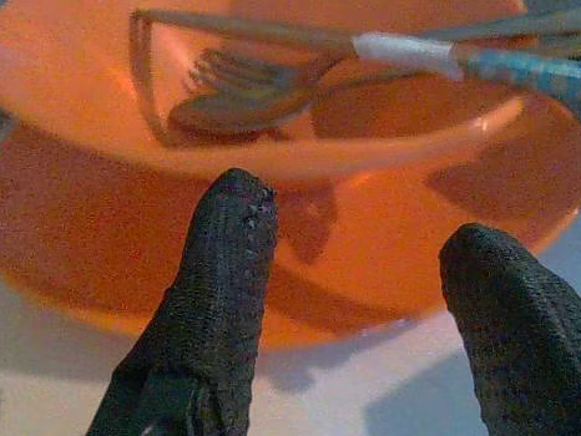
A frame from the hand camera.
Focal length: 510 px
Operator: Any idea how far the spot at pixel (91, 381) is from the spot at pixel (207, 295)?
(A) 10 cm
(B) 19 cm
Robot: A
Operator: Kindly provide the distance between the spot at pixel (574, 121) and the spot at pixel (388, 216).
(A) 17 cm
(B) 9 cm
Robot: B
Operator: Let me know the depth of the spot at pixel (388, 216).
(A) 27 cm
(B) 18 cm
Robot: B
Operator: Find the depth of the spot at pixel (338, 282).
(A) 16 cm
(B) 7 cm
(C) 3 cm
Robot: A
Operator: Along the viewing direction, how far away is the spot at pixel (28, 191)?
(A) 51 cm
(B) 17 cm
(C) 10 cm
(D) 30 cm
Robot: B
